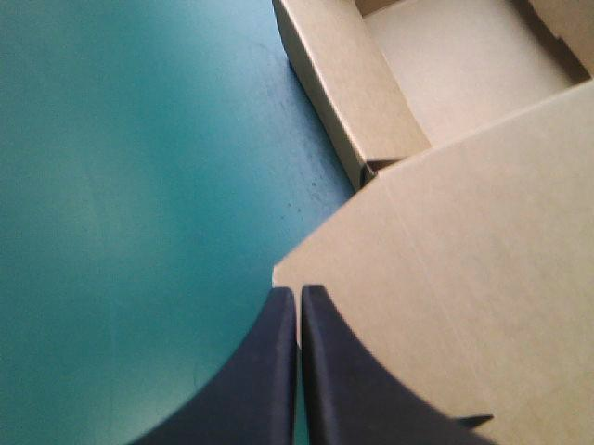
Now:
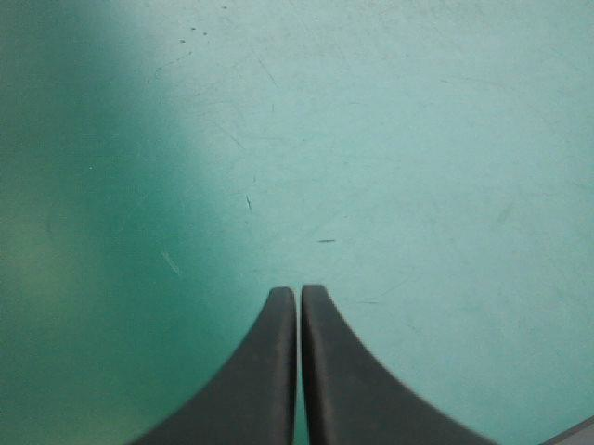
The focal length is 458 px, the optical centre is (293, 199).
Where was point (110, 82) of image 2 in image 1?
[227, 257]
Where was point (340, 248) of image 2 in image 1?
hidden
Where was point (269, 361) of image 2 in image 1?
on the gripper
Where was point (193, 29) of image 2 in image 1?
[288, 206]
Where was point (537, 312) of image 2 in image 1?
out of view
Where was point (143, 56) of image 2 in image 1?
[250, 231]
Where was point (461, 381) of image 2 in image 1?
out of view
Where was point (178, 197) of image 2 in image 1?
hidden
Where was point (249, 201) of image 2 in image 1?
hidden
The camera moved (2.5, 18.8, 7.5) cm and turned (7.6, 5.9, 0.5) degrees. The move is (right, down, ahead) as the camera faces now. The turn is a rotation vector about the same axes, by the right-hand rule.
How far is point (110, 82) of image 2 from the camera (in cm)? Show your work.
In image 1: (227, 257)
Lens distortion: small
Without the rotation = (227, 257) rotated by (-7.6, -5.9, -0.5) degrees = (176, 323)
Shift in y = 323 - 82 = 241 px
Pixels from centre = 323 - 199 = 124 px
Depth = (focal length * move down - pixels from centre * move ahead) / shift = (458 * 18.8 - 124 * 7.5) / 241 = (8610.4 - 930) / 241 = 7680.4 / 241 = 31.9 cm
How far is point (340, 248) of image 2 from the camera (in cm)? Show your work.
In image 1: hidden, so can't triangulate
Estimated depth ≈ 26.0 cm
